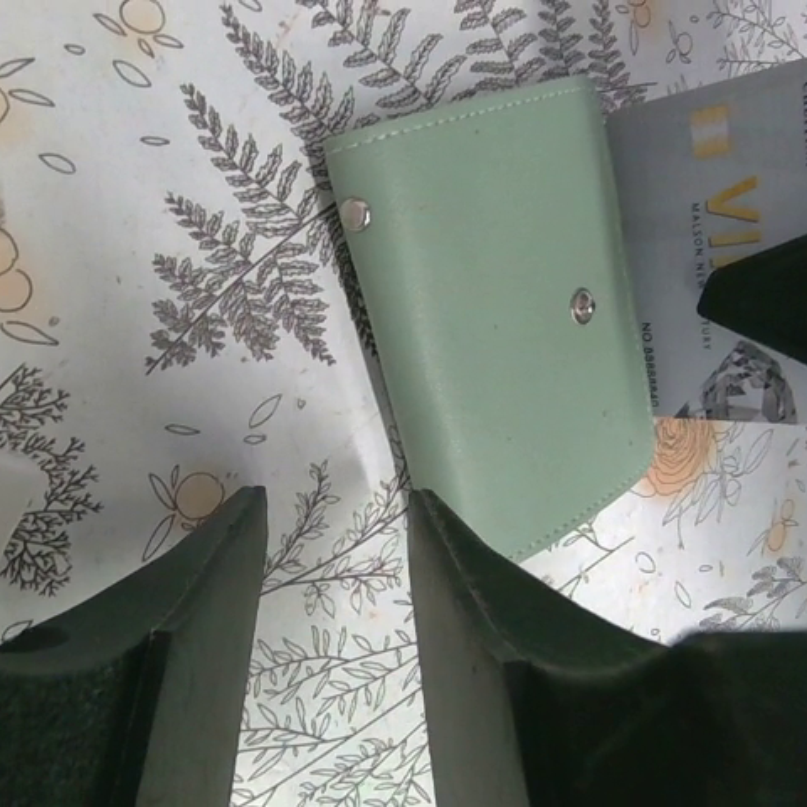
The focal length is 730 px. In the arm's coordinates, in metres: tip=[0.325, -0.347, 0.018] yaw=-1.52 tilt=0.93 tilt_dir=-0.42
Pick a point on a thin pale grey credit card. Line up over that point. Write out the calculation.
Thin pale grey credit card: pixel (728, 150)
Spot straight below the gripper: (310, 492)
Gap right in the image ≈ 0.094 m
Gap up in the image ≈ 0.080 m
Image right, in the arm's axes = (cos(yaw), sin(yaw)) = (cos(-1.52), sin(-1.52)) = (0.051, -0.999)
Image up, in the arm's axes = (-sin(yaw), cos(yaw)) = (0.999, 0.051)
Move = gap right · image right + gap up · image up = 0.094 · (0.051, -0.999) + 0.080 · (0.999, 0.051) = (0.085, -0.090) m
Target = tip + move = (0.325, -0.347) + (0.085, -0.090) = (0.410, -0.437) m
Length of the move = √(0.085² + (-0.090)²) = 0.124 m
Lined up before the move (within 0.02 m)? 0.124 ≥ 0.02, so no
